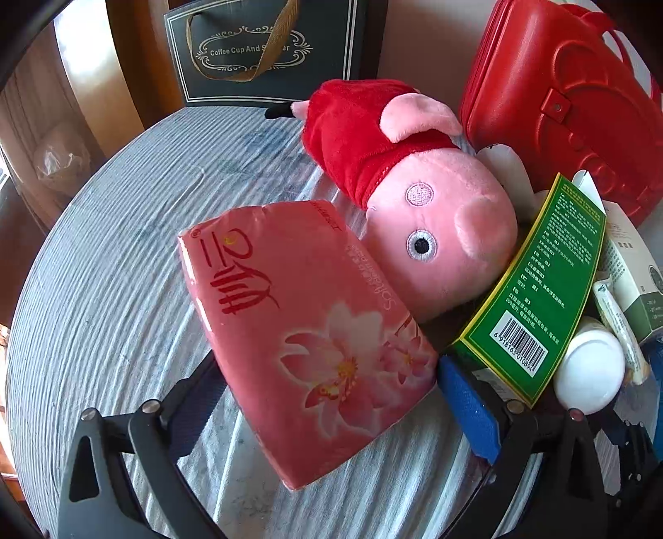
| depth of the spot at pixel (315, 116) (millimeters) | 165 |
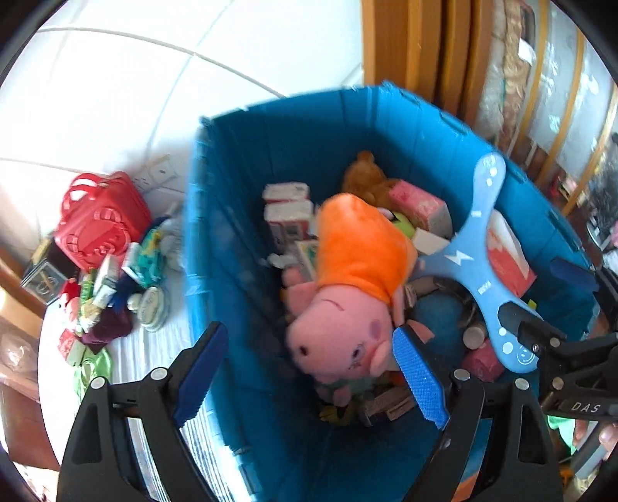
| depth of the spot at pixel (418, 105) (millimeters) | 329 |
